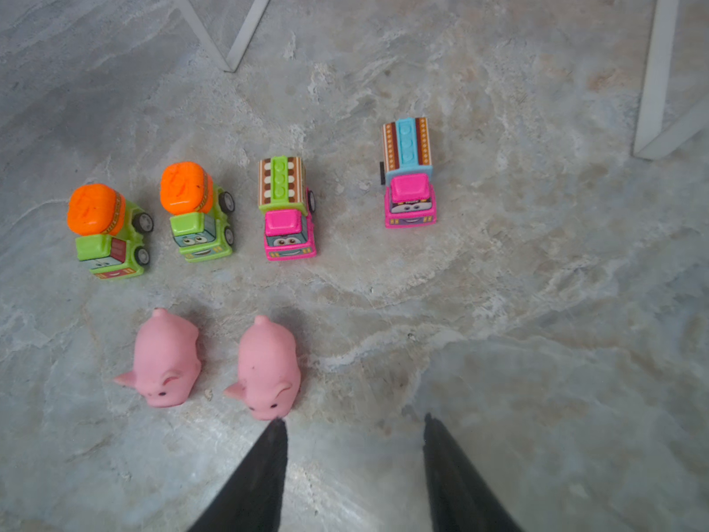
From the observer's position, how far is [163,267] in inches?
7.84

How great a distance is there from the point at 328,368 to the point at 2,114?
0.351 meters

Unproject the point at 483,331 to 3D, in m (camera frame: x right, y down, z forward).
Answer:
(0.070, 0.034, 0.162)

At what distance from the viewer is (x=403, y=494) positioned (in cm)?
14.9

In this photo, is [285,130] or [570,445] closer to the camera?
[570,445]

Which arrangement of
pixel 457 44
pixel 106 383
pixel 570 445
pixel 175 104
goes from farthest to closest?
1. pixel 175 104
2. pixel 457 44
3. pixel 106 383
4. pixel 570 445

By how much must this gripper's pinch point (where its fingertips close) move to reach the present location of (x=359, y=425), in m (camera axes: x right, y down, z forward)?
(0.004, 0.030, 0.065)

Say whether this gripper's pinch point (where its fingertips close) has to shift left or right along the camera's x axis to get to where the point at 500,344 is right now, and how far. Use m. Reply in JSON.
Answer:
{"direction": "right", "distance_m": 0.079}

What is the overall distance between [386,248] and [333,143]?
0.080 meters

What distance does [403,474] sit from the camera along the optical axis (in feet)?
0.496

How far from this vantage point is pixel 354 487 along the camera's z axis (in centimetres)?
15.3

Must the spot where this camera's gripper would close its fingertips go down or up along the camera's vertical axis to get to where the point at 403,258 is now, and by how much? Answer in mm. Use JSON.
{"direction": "up", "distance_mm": 54}

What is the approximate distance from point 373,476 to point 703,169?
0.788 ft

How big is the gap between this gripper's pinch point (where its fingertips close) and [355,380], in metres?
0.072

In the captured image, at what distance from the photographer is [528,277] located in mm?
166

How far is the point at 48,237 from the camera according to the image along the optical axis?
0.714 ft

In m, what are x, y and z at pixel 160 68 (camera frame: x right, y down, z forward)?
(-0.159, -0.152, 0.244)

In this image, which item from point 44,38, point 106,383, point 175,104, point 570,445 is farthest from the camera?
point 44,38

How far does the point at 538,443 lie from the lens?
0.481 ft

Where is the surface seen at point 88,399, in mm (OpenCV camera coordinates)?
(-164, 77, 184)

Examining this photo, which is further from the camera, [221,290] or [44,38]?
[44,38]

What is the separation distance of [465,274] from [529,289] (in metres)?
0.035

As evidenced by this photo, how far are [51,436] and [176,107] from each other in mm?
223

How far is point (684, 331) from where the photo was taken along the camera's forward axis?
150 millimetres

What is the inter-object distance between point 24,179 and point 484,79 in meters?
0.354

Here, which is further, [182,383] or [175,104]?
[175,104]

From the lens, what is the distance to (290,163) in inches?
6.59
